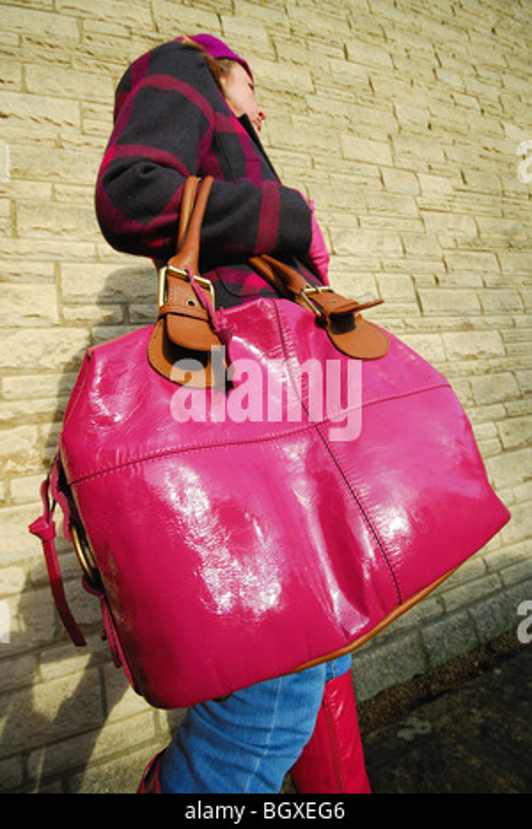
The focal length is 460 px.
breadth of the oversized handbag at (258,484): 53 centimetres
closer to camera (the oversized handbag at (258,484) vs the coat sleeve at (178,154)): The oversized handbag
